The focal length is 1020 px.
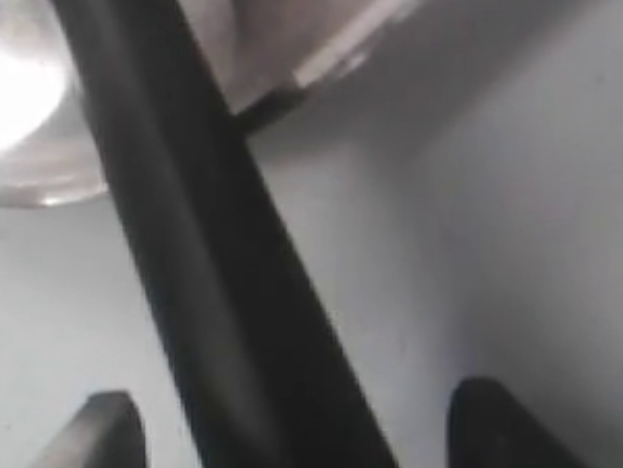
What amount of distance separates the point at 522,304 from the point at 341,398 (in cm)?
4.0

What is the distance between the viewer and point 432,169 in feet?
0.455

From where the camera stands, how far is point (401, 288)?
0.144m

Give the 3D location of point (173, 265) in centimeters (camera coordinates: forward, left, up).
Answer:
(10.5, 1.4, -0.3)

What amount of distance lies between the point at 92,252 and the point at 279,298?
0.086 meters

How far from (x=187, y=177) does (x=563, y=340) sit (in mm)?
54

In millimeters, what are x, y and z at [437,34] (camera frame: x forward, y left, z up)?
(136, -17, 26)

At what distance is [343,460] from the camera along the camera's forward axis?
3.89 inches

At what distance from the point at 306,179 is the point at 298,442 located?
0.059 m

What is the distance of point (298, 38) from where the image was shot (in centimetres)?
13.4

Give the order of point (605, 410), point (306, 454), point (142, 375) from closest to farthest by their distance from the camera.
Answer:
point (306, 454) < point (605, 410) < point (142, 375)

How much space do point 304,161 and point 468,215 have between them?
2.7cm

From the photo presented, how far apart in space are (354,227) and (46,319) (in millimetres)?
73

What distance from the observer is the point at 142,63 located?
10.9 centimetres

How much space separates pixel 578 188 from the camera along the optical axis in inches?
4.99

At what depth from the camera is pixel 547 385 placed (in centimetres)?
13.1

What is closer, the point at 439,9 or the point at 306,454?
the point at 306,454

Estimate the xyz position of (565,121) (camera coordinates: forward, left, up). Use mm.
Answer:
(127, -31, 14)

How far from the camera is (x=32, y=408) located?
0.641ft

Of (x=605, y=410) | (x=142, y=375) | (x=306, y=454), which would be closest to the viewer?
(x=306, y=454)

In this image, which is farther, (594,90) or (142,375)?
(142,375)

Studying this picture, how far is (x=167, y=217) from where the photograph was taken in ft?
0.347

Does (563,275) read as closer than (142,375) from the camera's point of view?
Yes
